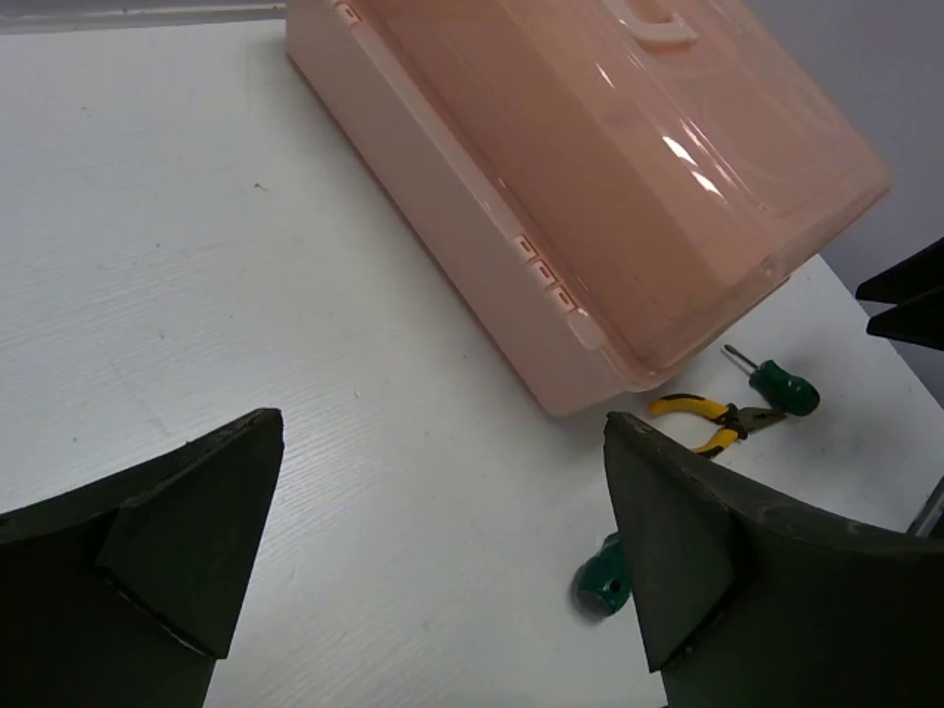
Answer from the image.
In the comparison of the pliers and the lid handle, the gripper's nearest is the lid handle.
